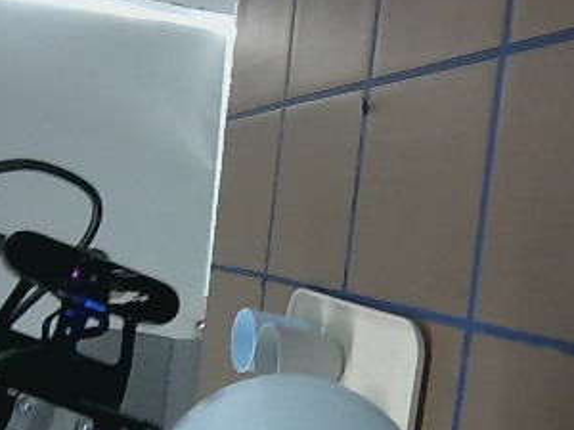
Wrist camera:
From the lens, point (511, 186) is about 0.76 m away.
Point (263, 54) sits 1.34 m from the camera.
The distance between the lens and point (228, 329) is 1.35 m.
The real-world distance between point (263, 54) and point (228, 329) is approximately 0.42 m.
The real-world distance between point (511, 186) and point (550, 115) is approximately 0.07 m.
The estimated distance from point (282, 157) to point (247, 333) is 0.29 m.
The distance from the camera to point (550, 115) is 0.73 m.
